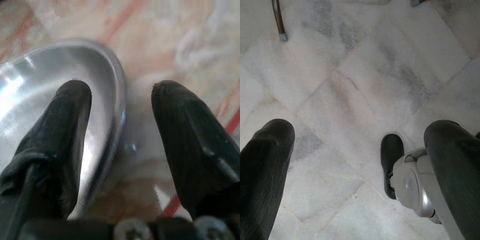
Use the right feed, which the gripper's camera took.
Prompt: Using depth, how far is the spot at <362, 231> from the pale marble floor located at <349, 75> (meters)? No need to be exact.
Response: 0.48 meters

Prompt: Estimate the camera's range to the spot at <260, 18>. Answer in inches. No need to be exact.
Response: 25 inches

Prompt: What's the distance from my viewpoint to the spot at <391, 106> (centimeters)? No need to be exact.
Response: 63 centimeters

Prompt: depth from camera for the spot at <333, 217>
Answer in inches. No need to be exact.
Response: 25 inches

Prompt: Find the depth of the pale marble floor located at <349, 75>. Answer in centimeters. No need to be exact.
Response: 63 centimeters

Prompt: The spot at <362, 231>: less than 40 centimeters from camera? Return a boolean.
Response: False

